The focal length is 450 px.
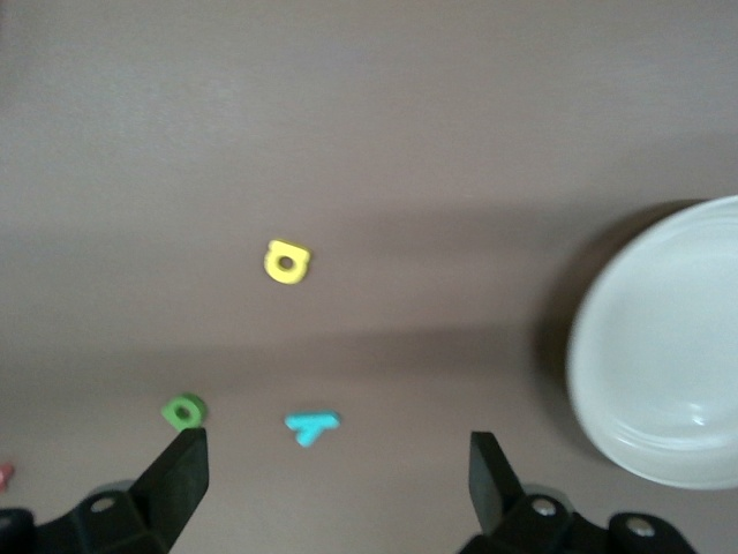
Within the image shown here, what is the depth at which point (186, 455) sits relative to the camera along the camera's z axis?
133 millimetres

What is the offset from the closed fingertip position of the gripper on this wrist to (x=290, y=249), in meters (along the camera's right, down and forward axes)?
(-0.040, -0.078, 0.114)

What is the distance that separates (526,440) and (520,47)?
0.851ft

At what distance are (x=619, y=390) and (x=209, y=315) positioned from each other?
0.928ft

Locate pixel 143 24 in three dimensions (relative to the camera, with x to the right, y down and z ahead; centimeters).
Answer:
(-13.1, -14.6, 25.3)

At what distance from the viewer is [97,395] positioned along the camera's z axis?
31.2 centimetres

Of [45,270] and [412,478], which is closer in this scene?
[45,270]

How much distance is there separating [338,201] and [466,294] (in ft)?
0.34

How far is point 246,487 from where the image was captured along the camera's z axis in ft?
1.09

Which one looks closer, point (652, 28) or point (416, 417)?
point (652, 28)

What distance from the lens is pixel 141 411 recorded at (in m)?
0.32

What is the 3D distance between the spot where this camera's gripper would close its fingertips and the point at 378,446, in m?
0.17

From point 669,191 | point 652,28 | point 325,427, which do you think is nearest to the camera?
point 652,28

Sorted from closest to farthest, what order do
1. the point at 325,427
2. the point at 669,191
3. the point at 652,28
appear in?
the point at 652,28 < the point at 669,191 < the point at 325,427

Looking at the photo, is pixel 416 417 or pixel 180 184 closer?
pixel 180 184

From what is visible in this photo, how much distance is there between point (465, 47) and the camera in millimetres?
256

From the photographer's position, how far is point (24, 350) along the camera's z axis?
0.997 feet

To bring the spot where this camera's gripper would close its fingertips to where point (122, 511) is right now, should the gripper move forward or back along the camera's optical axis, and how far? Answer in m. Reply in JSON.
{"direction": "back", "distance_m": 0.059}

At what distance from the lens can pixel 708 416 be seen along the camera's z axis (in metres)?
0.31

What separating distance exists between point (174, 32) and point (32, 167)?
12.2 cm

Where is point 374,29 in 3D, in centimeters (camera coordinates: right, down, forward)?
(0.1, -14.3, 25.3)

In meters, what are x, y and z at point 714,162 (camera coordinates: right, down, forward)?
(0.210, -0.071, 0.271)

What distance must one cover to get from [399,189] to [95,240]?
0.20 meters

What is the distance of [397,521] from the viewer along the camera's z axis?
1.111 feet

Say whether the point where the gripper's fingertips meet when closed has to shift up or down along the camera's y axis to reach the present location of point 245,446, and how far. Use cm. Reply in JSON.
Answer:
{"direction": "down", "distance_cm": 6.2}

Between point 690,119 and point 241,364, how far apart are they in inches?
12.69

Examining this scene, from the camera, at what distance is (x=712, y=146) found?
268 mm
